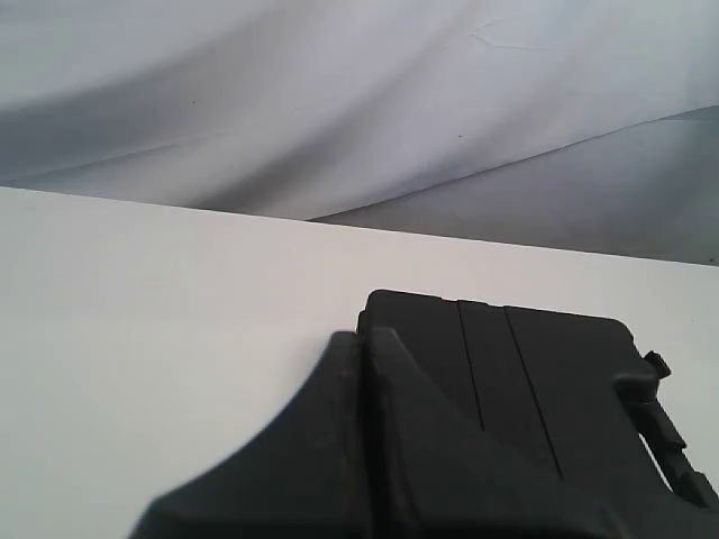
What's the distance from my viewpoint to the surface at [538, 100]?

892 millimeters

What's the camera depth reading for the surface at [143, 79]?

862 millimeters

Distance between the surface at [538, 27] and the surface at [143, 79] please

613 millimeters

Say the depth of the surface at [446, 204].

970 millimeters

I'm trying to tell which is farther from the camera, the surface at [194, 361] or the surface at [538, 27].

the surface at [538, 27]

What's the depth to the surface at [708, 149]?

920 millimeters

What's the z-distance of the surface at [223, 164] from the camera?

926 millimeters

